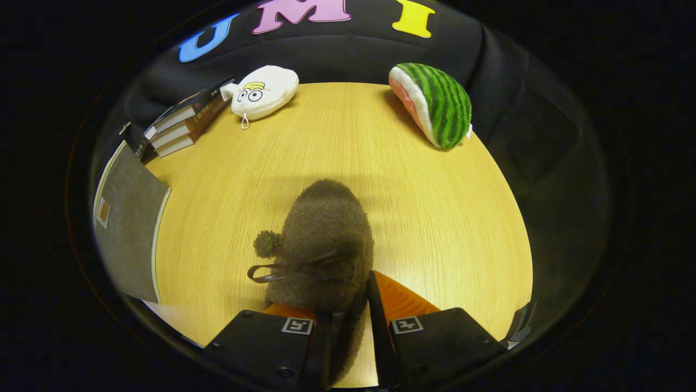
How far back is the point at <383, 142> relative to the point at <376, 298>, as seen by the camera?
17.9 cm
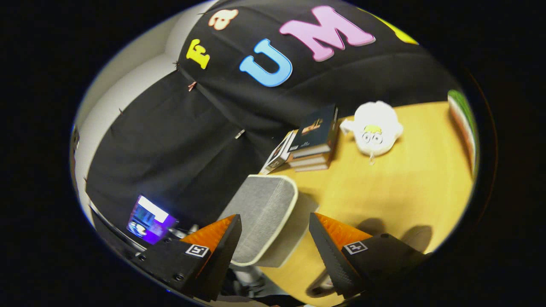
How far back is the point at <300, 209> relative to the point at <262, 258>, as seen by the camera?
9.0 cm
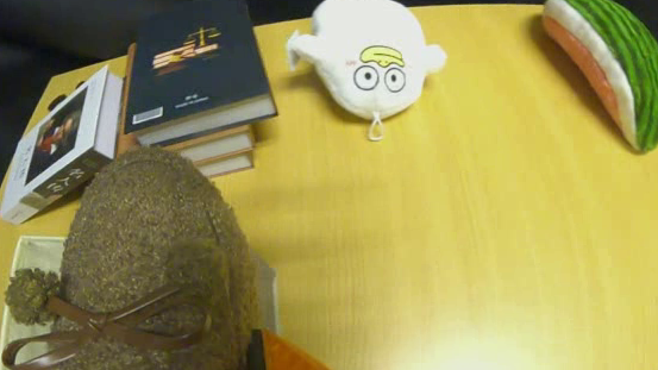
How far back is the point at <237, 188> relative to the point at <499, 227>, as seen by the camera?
6.1 cm
